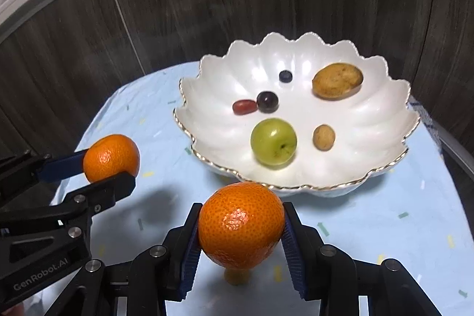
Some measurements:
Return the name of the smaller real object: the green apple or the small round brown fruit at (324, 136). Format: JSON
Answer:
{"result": "small round brown fruit"}
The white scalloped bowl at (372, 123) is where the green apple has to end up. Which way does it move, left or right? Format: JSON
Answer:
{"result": "right"}
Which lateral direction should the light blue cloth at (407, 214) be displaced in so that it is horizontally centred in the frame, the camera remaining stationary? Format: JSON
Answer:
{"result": "left"}
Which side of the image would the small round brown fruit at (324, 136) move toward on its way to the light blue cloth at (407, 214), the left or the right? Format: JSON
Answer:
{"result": "right"}
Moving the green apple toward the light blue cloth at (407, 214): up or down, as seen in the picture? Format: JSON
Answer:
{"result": "down"}
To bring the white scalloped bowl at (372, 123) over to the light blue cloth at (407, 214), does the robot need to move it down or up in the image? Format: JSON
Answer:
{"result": "down"}
